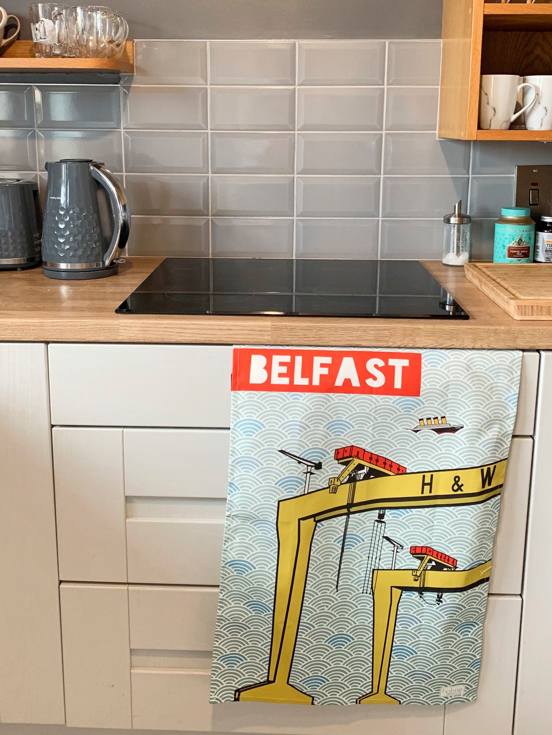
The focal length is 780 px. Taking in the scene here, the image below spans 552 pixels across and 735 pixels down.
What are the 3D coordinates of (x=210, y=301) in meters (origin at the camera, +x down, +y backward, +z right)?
(-0.11, -1.30, -0.11)

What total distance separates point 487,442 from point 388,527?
20 cm

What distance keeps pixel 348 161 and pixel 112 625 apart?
1063 mm

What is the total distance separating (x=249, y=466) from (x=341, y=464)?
14cm

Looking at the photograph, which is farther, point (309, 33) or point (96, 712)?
point (309, 33)

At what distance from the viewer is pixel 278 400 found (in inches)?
45.9

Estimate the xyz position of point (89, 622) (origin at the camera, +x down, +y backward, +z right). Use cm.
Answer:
(42, -131, -31)

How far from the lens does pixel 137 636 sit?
1.31 metres

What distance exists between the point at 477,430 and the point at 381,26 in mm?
954

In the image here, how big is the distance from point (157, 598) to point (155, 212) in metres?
0.87

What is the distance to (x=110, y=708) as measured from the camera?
4.41ft

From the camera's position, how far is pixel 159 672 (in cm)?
133

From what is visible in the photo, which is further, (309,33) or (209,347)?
(309,33)

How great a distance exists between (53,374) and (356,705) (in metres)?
0.75

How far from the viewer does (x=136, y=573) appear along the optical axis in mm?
1280

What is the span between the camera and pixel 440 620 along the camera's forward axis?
4.05 feet

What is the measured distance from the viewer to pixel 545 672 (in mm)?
1288

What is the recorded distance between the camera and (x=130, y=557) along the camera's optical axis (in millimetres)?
1274

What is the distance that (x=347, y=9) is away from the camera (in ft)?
5.38

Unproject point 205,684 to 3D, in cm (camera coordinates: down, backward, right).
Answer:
(54, -133, -12)
